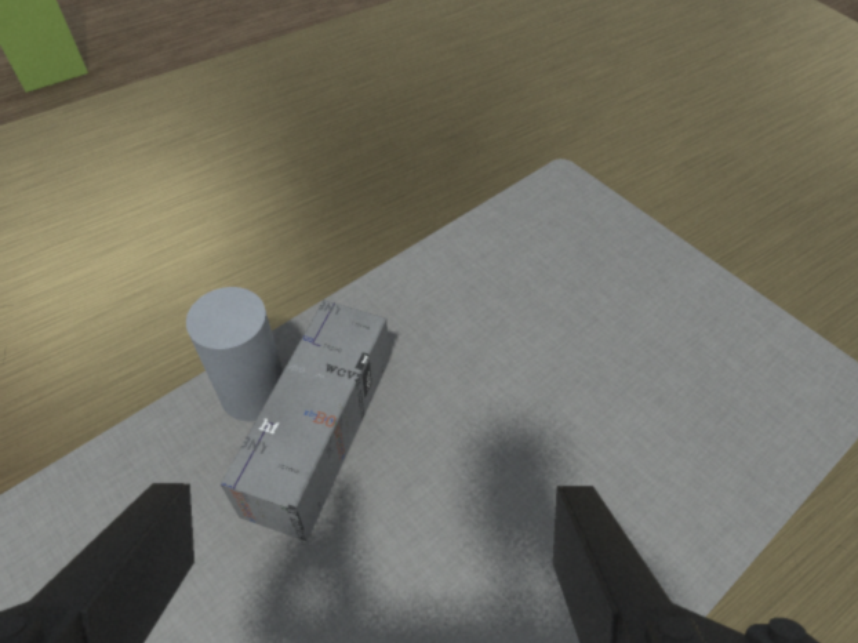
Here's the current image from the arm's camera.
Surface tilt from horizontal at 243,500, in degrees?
Around 90 deg.
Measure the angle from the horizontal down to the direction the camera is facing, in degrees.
Around 53 deg.
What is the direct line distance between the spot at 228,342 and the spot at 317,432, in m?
Around 0.053 m.
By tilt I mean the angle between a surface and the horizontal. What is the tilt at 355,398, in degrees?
Around 88 deg.
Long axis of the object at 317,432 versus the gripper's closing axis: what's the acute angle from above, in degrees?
Around 71 deg.
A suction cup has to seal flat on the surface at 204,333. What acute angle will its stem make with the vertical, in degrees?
Around 0 deg.
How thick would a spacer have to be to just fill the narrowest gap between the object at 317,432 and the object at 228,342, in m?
Around 0.008 m.
